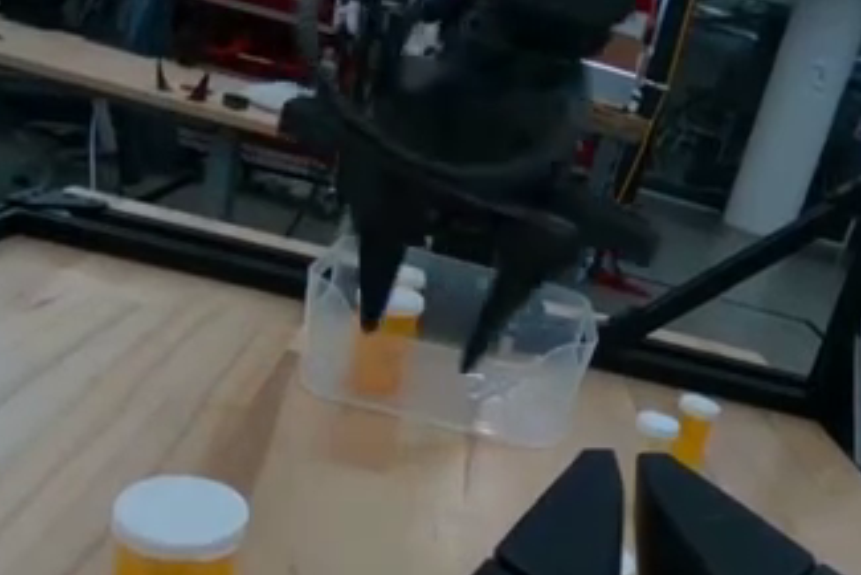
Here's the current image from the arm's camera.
What's the distance between the gripper's fingertips and the white cap at pixel (184, 515) in centimetres?
23.3 centimetres
